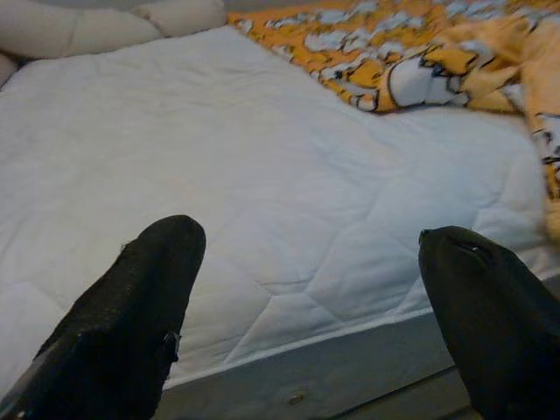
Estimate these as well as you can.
the depth at the point at x=342, y=381? Give it in inches. Return JSON.
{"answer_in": 18.6}

Kindly provide the distance between the point at x=84, y=64 and the point at x=241, y=74. Give it in inches. Return JSON.
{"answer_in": 20.4}

So how far away from us is the point at x=309, y=227 in this picture? Give it in inches. Return JSON.
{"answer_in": 16.7}

Check whether the distance from the camera to the point at x=241, y=74 exceeds 14 inches. Return JSON.
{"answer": true}

How far from the camera would you say the point at x=514, y=184 is? Give it in inches. Return JSON.
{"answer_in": 18.2}

Please report the distance between the lens and the point at x=364, y=135. Give it in inches. Return JSON.
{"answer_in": 22.1}

I wonder if the point at x=84, y=64 is further away from the camera than the point at x=311, y=262. Return JSON.
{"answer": true}

How far apart are the point at x=342, y=381 and the point at x=514, y=184 in real space, point to point? Give it in inches. Return JSON.
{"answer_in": 13.6}

